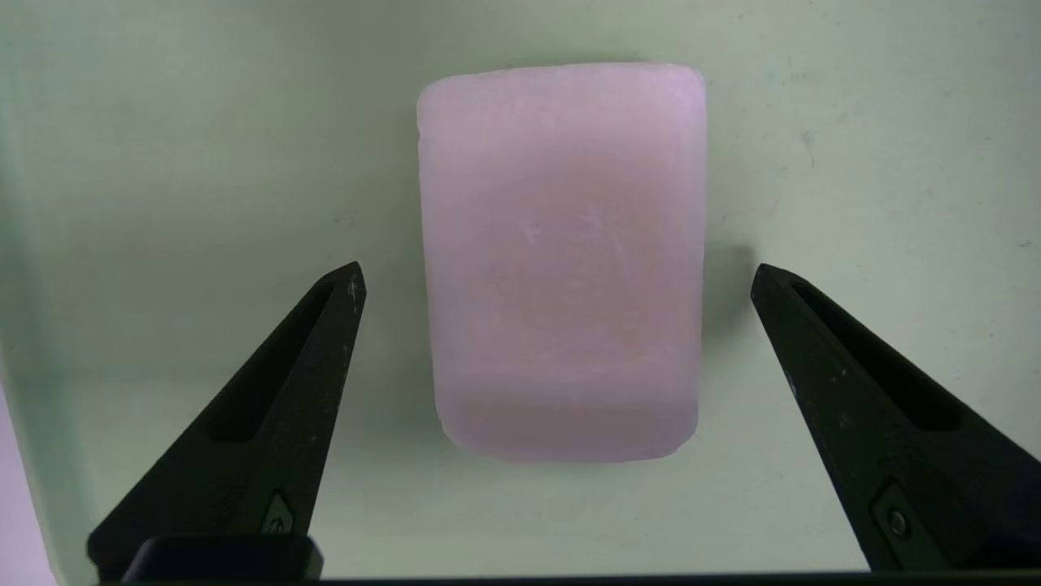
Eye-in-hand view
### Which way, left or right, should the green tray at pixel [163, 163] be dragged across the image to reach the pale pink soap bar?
Right

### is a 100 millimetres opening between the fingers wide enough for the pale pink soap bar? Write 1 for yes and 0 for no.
1

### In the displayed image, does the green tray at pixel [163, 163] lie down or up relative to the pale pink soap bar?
Up

